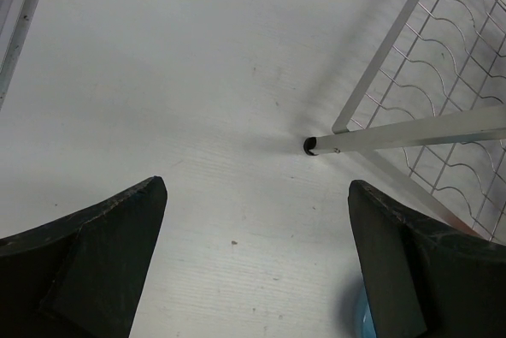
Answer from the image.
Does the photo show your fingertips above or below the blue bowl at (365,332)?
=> Above
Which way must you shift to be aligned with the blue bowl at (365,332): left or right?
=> Right
